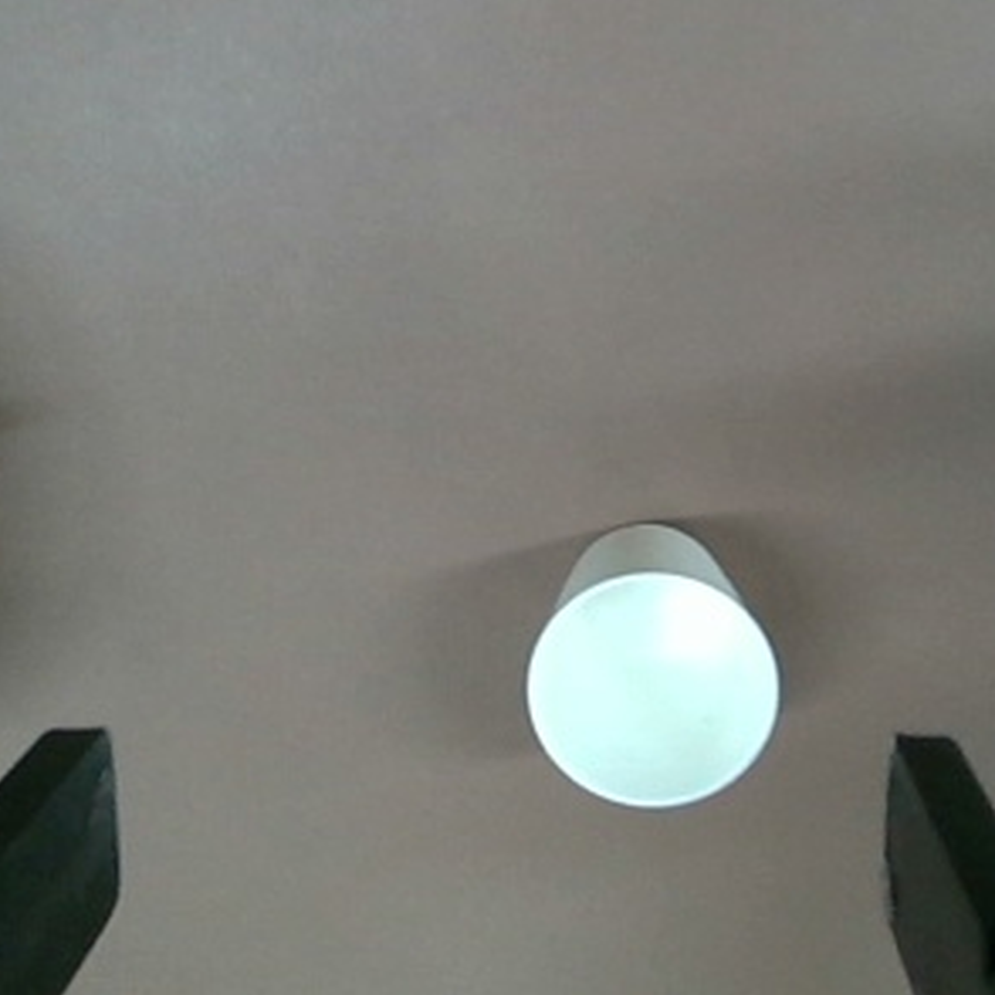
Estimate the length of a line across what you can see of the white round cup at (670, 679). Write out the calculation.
Actual size: about 7.6 cm
Edge pixels: (552, 620), (770, 729)
Apparent size = sqrt((770 - 552)^2 + (729 - 620)^2) = 244 px
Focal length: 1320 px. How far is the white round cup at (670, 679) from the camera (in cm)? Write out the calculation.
Distance = focal length * actual size / apparent size = 1320 * 7.6 / 244 = 41.1 cm
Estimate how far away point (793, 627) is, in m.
0.488
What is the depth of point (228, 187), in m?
0.468
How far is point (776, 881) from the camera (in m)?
0.503
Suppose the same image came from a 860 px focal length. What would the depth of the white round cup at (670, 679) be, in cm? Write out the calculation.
Distance = focal length * actual size / apparent size = 860 * 7.6 / 244 = 26.8 cm
